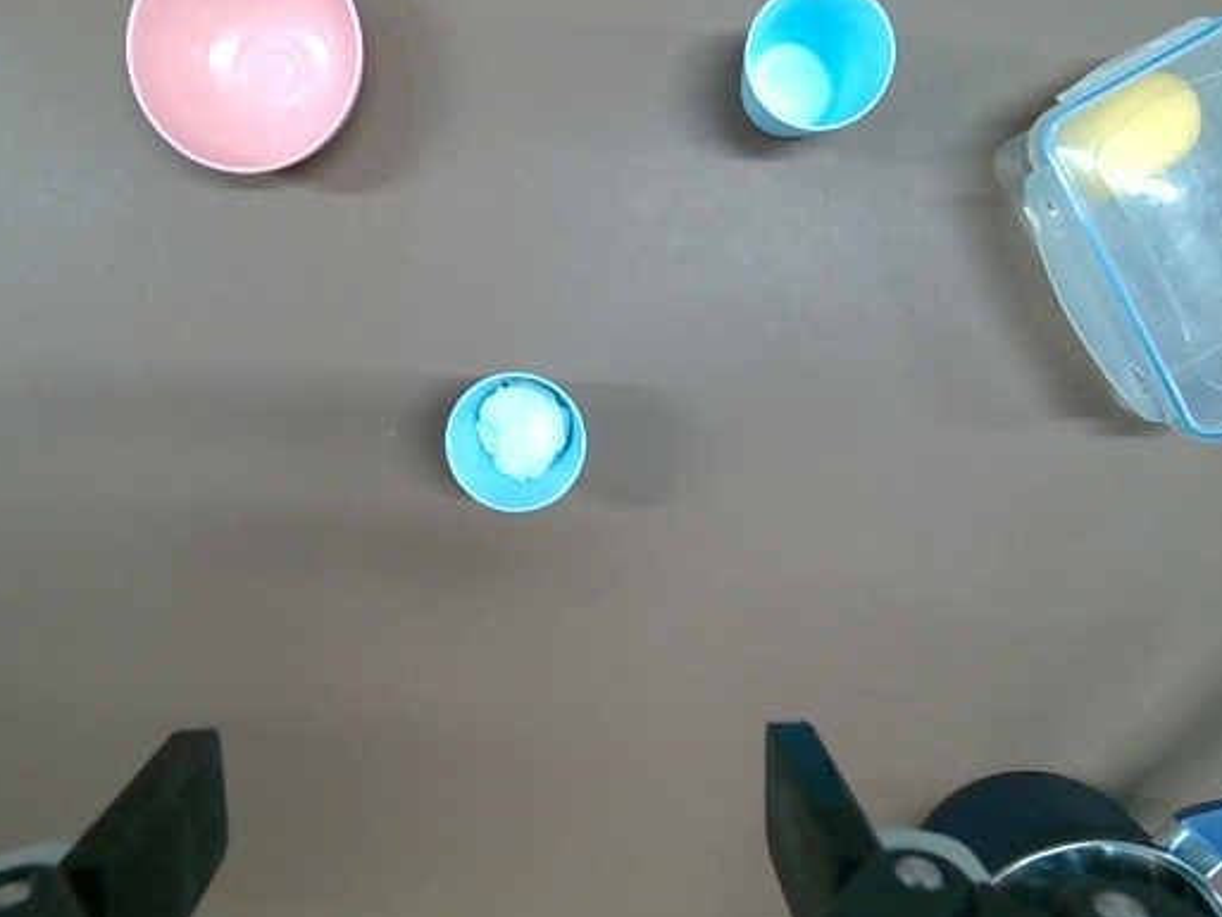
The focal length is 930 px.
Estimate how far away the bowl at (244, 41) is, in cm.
52.3
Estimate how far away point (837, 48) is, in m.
0.523
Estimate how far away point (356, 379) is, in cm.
58.1
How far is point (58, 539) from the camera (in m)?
0.601
